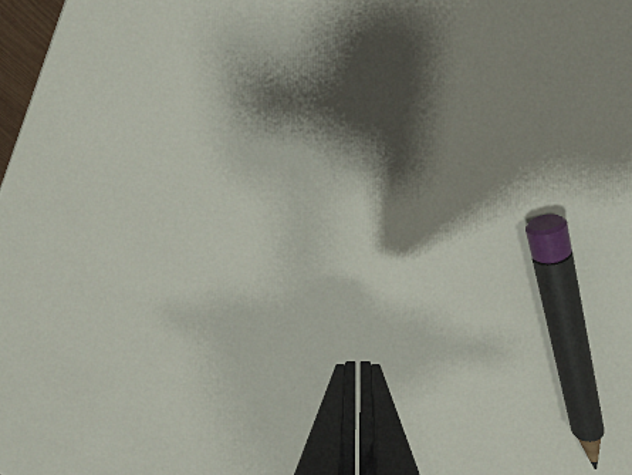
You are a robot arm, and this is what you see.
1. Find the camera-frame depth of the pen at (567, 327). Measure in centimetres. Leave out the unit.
11.9
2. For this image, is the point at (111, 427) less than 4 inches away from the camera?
no
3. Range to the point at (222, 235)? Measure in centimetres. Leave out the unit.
15.7
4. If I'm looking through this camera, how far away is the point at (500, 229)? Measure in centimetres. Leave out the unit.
12.3
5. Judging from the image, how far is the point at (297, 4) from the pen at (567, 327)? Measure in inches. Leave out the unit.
4.6
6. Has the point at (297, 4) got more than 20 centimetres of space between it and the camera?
no
